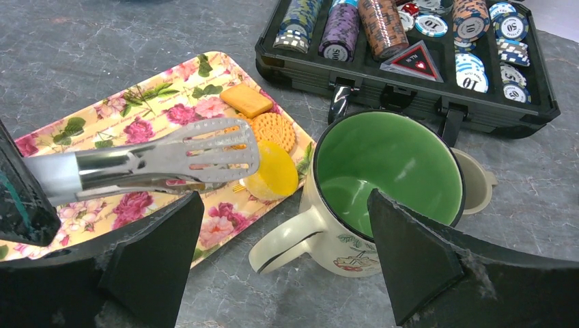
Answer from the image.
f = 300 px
Suppose a hand passes sideways just in front of the lens, blocking the yellow biscuit at x=239, y=96 later than the green-lined mug at x=380, y=152. From which side, right or left, did it enter? -> right
Which one, the green-lined mug at x=380, y=152 or the yellow biscuit at x=239, y=96, is not the leftmost of the two? -> the green-lined mug
